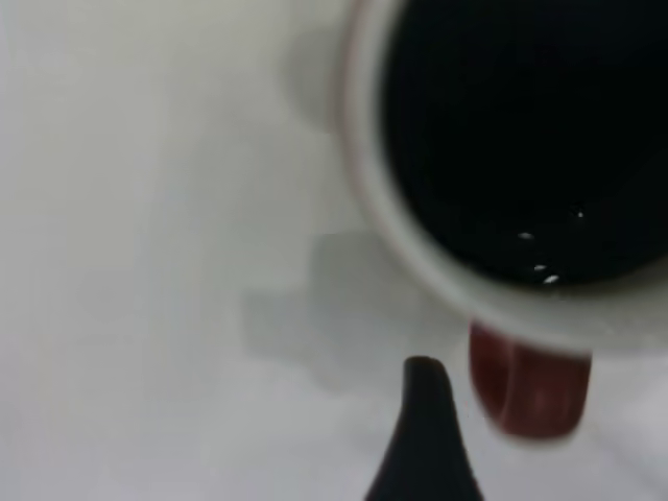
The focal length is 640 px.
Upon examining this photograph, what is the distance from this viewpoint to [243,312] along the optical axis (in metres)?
0.224

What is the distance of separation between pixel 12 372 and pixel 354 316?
13.0 cm

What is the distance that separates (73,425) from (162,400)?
37 mm

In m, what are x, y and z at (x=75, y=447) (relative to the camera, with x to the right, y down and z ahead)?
(-0.101, 0.072, 0.245)

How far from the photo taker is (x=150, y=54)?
20.2 centimetres

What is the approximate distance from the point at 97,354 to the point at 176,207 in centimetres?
6.4

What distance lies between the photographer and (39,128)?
0.212 m

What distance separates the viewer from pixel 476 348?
0.189 metres

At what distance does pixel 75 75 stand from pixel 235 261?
78 millimetres

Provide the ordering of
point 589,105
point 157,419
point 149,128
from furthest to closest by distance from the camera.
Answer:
1. point 157,419
2. point 149,128
3. point 589,105

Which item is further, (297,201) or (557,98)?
(297,201)

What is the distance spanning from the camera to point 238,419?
0.236 m

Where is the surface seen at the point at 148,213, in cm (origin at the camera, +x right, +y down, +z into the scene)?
(-6.5, -1.5, 21.7)

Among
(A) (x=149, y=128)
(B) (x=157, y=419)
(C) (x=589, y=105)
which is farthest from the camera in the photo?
(B) (x=157, y=419)

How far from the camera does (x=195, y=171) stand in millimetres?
211

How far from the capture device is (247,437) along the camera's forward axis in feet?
0.779

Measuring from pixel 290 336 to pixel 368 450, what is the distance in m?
0.052

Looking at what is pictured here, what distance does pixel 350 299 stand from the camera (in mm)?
219

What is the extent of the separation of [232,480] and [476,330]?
0.375ft

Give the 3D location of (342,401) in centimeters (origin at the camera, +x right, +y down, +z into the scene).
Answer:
(0.1, 5.2, 23.0)

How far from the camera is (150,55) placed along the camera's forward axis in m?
0.202

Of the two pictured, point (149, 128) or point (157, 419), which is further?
point (157, 419)

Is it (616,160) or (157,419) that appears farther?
(157,419)
